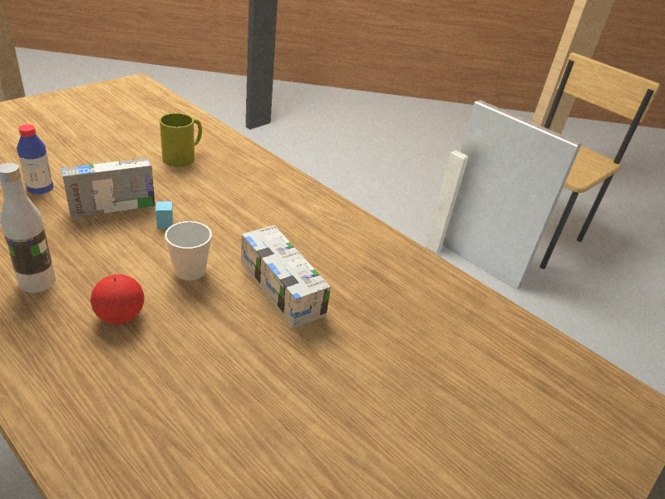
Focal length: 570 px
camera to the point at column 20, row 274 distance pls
The depth of the point at column 20, row 274 is 38.0 inches.
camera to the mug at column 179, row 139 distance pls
The depth of the mug at column 179, row 139 is 52.3 inches.
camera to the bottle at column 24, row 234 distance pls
The depth of the bottle at column 24, row 234 is 36.1 inches.
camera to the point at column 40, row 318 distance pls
The depth of the point at column 40, row 318 is 37.2 inches.
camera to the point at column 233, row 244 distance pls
The depth of the point at column 233, row 244 is 45.7 inches.
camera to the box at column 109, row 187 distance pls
The depth of the box at column 109, row 187 is 45.7 inches.
